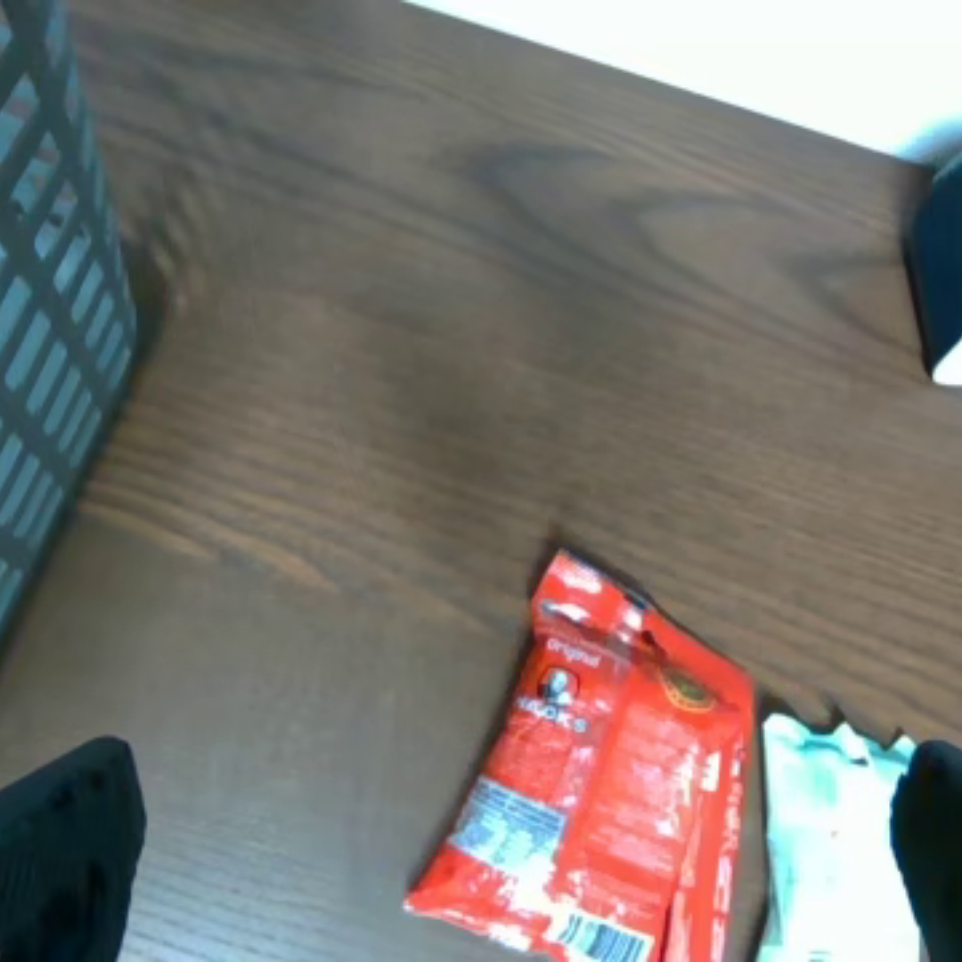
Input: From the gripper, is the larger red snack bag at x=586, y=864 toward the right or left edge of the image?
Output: right
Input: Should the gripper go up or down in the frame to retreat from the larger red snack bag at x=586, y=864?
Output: up
